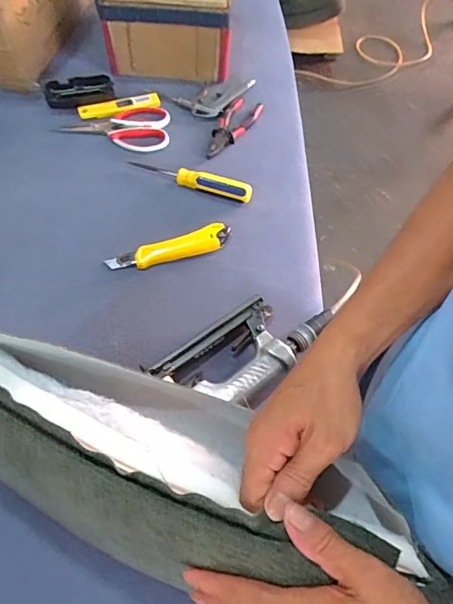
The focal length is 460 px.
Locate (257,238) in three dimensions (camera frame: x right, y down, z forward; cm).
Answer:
(4.4, -9.2, 66.1)

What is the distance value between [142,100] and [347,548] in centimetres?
74.2

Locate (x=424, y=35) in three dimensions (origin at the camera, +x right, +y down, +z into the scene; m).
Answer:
(0.899, -1.210, 2.074)

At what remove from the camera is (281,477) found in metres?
0.304

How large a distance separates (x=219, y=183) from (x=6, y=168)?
1.110 ft

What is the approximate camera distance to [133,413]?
32.9 centimetres

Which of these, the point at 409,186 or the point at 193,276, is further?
the point at 409,186

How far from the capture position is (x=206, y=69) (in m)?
0.851

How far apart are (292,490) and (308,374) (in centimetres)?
7.7

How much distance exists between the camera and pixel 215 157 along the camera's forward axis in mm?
716

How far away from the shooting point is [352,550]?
27.7 centimetres

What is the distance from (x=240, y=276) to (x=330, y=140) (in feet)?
4.643

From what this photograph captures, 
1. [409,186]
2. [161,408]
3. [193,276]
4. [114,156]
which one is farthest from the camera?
[409,186]

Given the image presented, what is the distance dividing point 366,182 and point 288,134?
3.628 feet

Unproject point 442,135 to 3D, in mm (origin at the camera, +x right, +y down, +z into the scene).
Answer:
(890, -687, 1879)

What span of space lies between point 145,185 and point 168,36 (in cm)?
25.9

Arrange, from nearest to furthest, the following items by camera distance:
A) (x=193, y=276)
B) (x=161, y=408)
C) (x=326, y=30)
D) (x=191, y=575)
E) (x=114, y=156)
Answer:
(x=191, y=575), (x=161, y=408), (x=193, y=276), (x=114, y=156), (x=326, y=30)

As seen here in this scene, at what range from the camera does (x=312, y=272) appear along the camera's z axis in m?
0.643

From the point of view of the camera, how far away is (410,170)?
1.837 meters

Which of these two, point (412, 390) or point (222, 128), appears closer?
point (412, 390)

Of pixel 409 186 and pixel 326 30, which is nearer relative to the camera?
pixel 409 186

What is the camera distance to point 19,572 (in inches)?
17.84

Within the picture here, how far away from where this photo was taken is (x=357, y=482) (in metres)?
0.335
